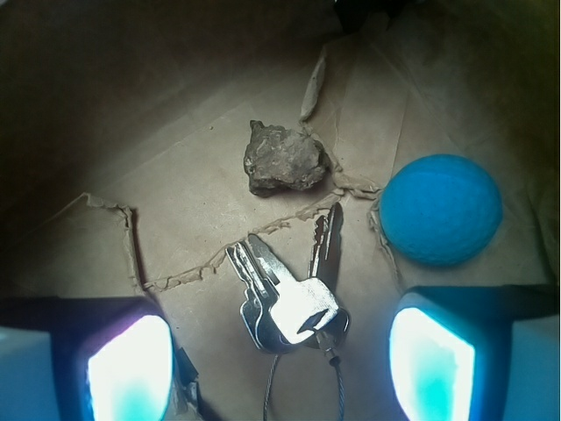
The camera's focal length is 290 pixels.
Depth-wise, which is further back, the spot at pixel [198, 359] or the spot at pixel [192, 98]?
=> spot at pixel [192, 98]
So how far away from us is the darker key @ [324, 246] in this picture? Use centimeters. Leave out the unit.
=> 12.5
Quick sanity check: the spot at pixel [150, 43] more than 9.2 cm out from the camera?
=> Yes
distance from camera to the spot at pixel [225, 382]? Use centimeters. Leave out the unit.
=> 11.8
